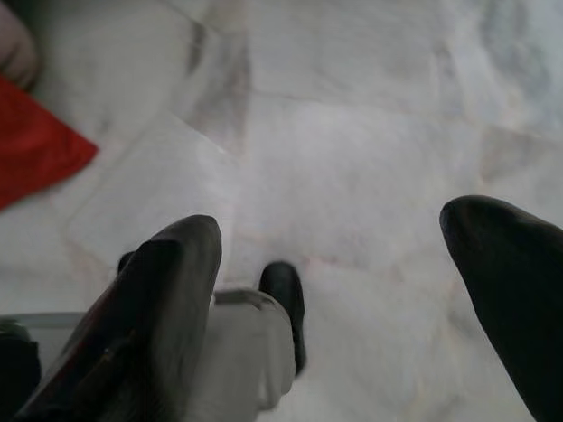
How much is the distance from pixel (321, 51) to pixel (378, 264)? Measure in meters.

Estimated: 0.388 meters.

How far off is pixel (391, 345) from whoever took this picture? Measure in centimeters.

Its depth is about 62.3 centimeters.

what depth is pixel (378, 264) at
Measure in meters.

About 0.624 meters.

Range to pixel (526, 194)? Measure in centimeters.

Somewhere near 61.0 centimeters.

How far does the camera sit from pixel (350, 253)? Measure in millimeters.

It's about 627 millimeters away.

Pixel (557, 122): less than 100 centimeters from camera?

yes

